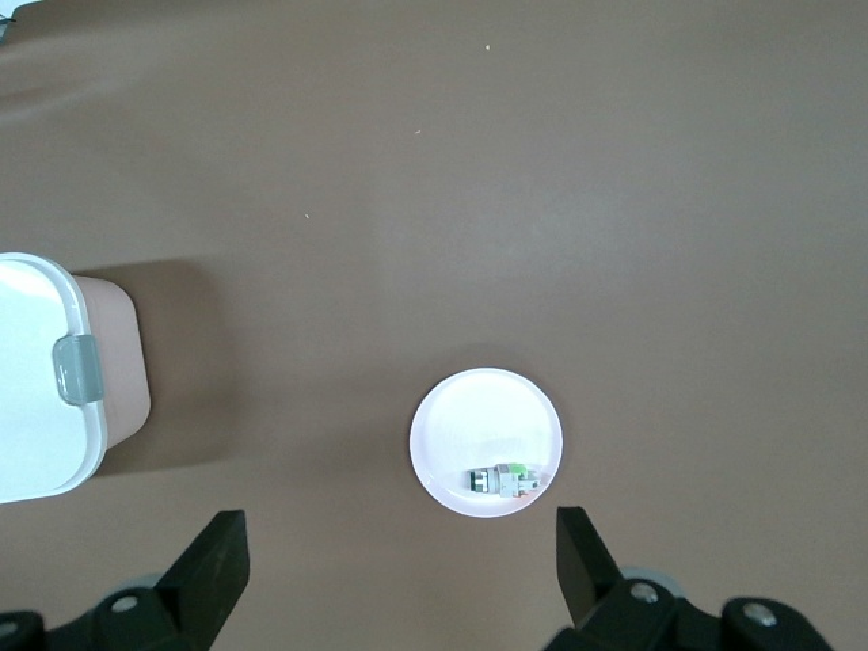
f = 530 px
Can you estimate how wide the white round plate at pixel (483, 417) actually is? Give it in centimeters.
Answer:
18.1 centimetres
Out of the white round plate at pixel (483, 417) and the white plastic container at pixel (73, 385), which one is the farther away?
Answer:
the white round plate
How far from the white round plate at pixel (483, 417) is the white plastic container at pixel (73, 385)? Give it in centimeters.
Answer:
43.0 centimetres
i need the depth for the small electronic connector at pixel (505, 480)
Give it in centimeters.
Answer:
61.6 centimetres
